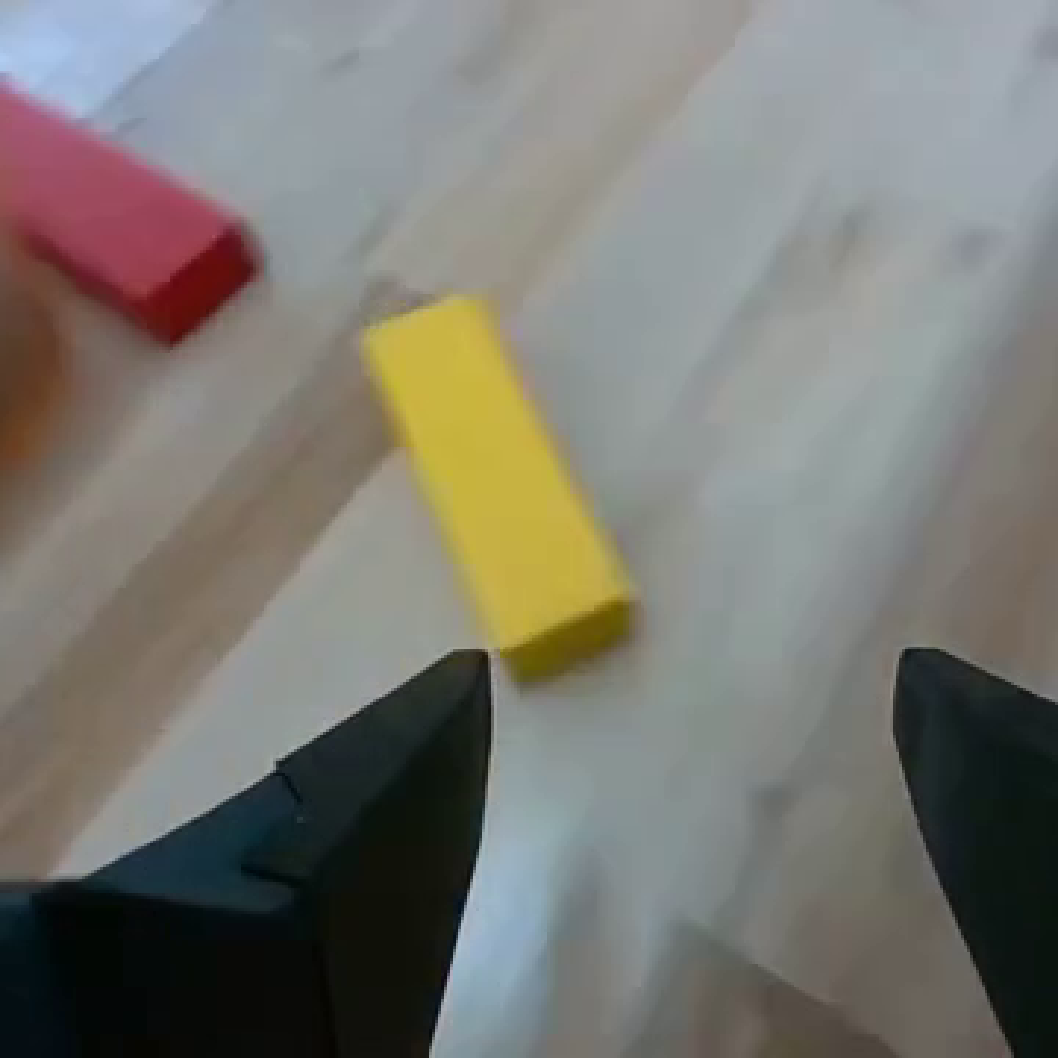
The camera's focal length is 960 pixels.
### If the screen darkens row by row starting at the bottom, which of the yellow block at [530, 548] or the red block at [145, 245] goes dark first?
A: the red block B: the yellow block
B

### Is the red block at [145, 245] closer to the image's right edge than to its left edge?
A: no B: yes
A

### A crop window is centered on the red block at [145, 245]. To re-center it on the yellow block at [530, 548], which way should it slide, right or left?
A: right B: left
A

